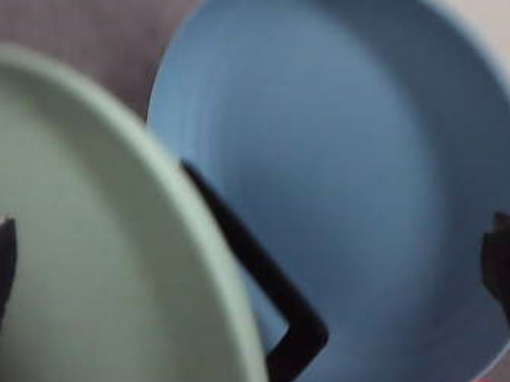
1. Tell me how far the end effector's fingertips are from the blue plate at (351, 175). I need it in metres.
0.193 meters
